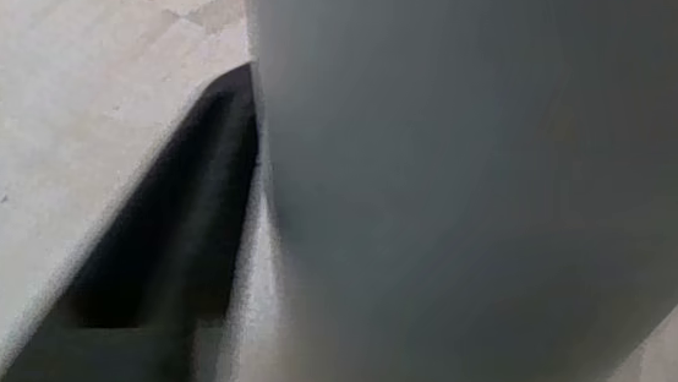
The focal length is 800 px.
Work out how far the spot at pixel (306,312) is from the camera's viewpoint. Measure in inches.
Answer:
4.8 inches
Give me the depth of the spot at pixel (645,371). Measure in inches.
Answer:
6.5 inches
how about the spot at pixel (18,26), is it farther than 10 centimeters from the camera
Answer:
Yes
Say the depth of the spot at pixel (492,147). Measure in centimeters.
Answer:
7.1 centimeters
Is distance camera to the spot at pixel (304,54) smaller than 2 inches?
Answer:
No
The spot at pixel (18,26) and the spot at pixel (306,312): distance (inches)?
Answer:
5.6 inches
